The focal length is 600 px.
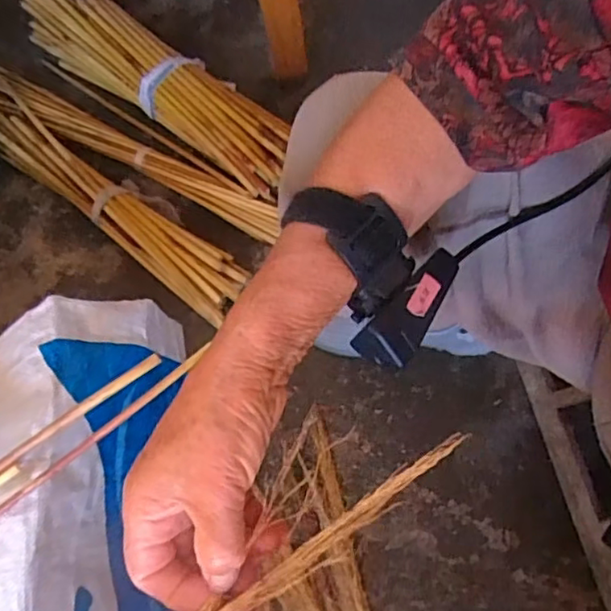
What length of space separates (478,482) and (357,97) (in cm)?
47.4

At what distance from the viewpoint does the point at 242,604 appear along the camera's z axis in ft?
0.891

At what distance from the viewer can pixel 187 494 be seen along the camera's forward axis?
0.261 metres

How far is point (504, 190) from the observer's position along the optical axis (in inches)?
14.83

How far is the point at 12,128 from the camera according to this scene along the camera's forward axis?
0.854 metres

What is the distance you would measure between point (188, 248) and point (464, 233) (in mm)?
459

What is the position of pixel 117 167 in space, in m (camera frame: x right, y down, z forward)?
(-0.272, -0.199, 0.865)

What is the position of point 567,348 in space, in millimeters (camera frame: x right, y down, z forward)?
(197, 32, 452)

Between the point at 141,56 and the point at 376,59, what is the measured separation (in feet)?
1.181

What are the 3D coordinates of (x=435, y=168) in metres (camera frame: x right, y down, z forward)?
(0.066, -0.070, 0.303)

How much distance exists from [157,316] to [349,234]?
336 mm

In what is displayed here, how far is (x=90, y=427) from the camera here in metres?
0.482

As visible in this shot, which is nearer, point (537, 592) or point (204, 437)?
point (204, 437)

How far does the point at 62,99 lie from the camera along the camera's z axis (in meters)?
0.874

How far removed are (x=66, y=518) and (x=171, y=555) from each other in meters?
0.218

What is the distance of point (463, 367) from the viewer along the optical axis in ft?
2.360

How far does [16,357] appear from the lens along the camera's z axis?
515 mm

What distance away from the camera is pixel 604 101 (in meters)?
0.261

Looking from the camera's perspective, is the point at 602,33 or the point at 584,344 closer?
the point at 602,33

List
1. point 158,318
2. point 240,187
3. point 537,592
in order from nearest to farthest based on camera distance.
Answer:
point 158,318, point 537,592, point 240,187

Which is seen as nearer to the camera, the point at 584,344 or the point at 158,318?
the point at 584,344

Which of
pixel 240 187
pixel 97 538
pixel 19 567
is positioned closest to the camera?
pixel 19 567

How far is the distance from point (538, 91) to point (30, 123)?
2.595 ft
